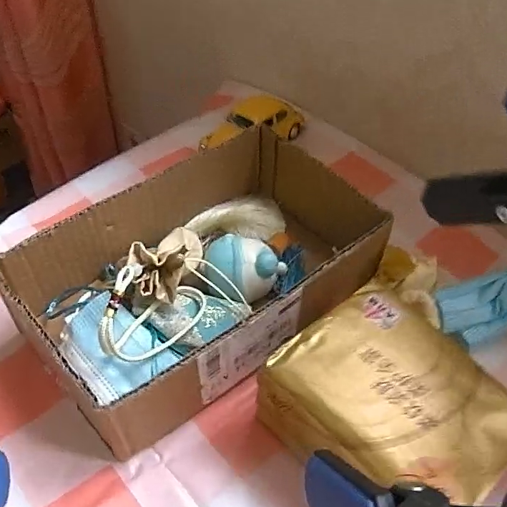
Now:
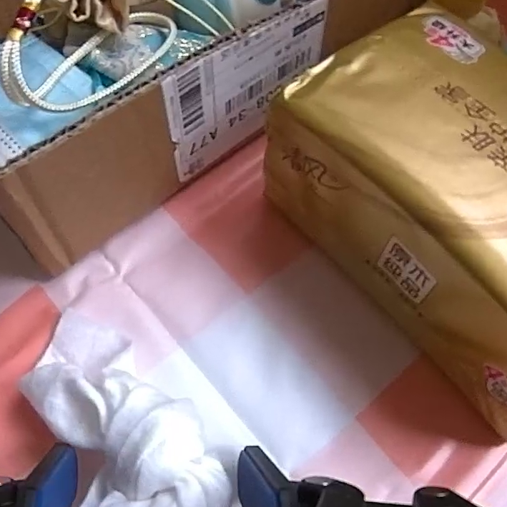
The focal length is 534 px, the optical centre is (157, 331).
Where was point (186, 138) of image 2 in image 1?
[209, 382]
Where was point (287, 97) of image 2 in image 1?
[269, 366]
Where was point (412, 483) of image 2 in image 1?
out of view
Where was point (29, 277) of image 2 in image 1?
[105, 459]
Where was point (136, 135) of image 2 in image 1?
[180, 384]
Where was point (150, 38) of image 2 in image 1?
[189, 306]
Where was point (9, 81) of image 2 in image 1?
[105, 340]
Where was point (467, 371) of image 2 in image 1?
out of view
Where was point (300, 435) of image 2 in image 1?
out of view
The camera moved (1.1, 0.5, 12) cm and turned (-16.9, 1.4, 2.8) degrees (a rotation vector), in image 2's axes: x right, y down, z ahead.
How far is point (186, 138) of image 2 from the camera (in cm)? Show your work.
In image 1: (209, 382)
Lens distortion: too large to triangulate
Depth ≈ 17.5 cm
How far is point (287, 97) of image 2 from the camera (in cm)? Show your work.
In image 1: (269, 366)
Lens distortion: too large to triangulate
Depth ≈ 14.5 cm
